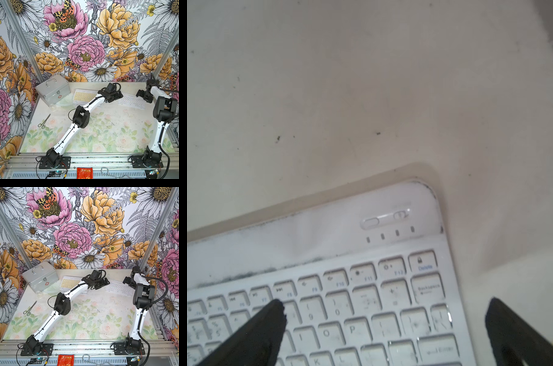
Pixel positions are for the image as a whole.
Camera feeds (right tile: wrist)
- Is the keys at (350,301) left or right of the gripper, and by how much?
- 2.3 cm left
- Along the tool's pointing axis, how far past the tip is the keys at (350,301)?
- 2.7 cm
